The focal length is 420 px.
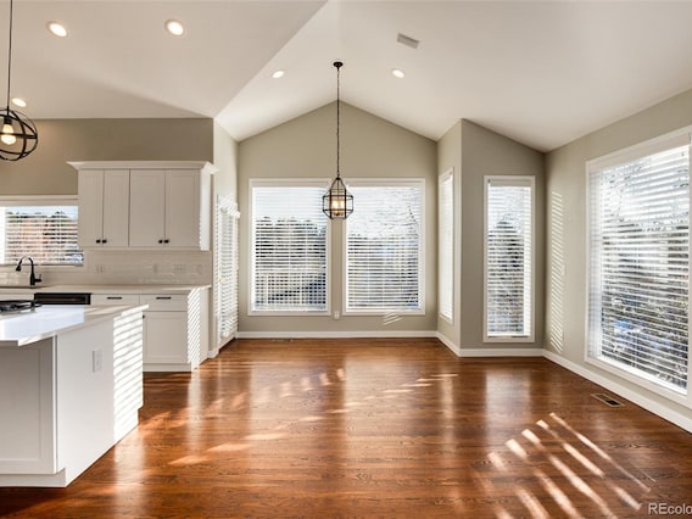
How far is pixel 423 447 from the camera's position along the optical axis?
2930 millimetres

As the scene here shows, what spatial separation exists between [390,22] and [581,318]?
3.74m

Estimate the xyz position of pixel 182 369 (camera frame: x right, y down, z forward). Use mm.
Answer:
(-1843, 1238, 4685)

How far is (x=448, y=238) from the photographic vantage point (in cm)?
602

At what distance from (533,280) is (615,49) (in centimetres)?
302

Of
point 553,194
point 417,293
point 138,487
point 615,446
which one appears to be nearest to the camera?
point 138,487

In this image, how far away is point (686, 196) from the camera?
133 inches

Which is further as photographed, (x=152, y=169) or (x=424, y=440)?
(x=152, y=169)

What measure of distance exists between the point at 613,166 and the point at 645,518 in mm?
3266

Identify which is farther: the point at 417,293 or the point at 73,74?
the point at 417,293

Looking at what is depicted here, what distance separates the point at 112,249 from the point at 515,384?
478 centimetres

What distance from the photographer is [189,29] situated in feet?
12.8

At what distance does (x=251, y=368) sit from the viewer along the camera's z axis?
4907mm

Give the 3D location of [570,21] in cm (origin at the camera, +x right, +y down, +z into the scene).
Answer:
(167, -177, 317)

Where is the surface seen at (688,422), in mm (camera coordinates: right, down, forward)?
(2622, 1245, 3274)

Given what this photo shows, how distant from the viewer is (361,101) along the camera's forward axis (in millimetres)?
6366

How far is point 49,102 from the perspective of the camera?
16.4ft

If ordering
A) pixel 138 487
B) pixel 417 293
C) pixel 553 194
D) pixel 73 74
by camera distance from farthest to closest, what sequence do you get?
pixel 417 293
pixel 553 194
pixel 73 74
pixel 138 487

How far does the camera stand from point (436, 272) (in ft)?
22.1

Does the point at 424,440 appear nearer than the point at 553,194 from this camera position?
Yes

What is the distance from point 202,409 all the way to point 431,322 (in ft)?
13.4

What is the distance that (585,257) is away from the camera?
4.69 metres

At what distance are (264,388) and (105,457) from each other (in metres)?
1.66
